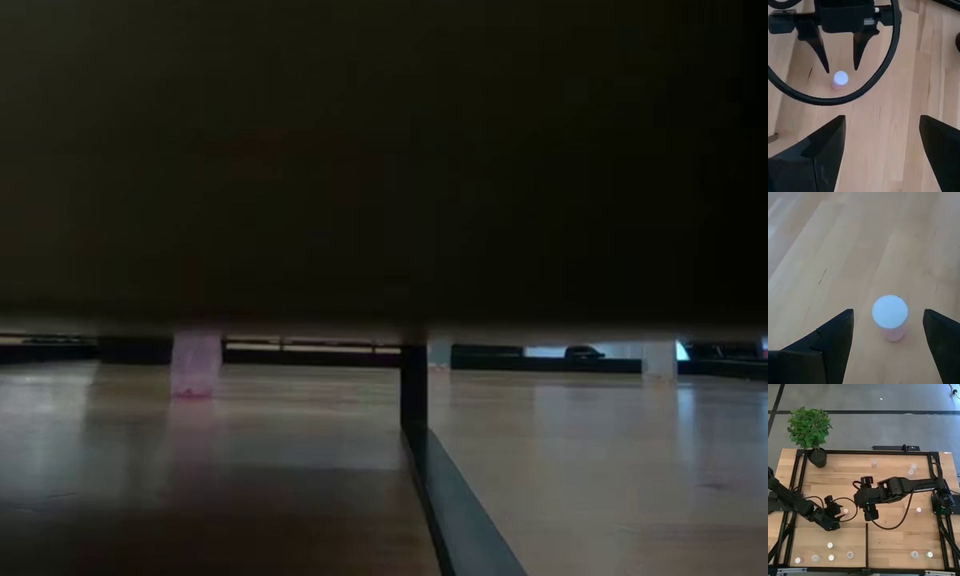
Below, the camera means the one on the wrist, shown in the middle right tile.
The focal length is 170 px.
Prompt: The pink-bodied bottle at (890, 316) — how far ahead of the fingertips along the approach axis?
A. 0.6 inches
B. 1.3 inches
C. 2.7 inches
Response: A

